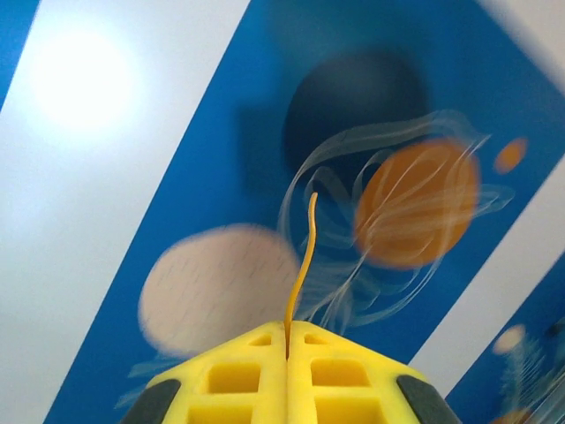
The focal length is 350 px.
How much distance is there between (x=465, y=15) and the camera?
32.7 centimetres

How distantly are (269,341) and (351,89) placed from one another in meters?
0.289

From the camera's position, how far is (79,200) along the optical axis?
0.294m

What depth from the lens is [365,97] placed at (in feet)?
1.085

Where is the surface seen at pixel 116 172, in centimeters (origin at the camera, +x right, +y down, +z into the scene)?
(-14.2, -3.3, 29.3)

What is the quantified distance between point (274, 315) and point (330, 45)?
0.287 metres

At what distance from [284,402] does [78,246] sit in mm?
306

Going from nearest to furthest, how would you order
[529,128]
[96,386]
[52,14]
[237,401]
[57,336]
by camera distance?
1. [237,401]
2. [52,14]
3. [57,336]
4. [96,386]
5. [529,128]

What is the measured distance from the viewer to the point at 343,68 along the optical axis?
314 millimetres

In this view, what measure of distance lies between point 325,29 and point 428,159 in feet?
0.580

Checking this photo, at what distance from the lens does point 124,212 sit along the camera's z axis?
30.8 cm

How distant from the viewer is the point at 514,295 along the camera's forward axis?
0.508m

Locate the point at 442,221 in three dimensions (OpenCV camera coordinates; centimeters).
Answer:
(19.2, 1.2, 41.6)

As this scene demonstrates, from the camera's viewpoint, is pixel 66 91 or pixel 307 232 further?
pixel 307 232

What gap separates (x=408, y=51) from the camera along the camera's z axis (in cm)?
32.5

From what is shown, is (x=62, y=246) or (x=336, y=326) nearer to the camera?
(x=62, y=246)

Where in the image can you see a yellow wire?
(310, 241)

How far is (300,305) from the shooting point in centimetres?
40.3
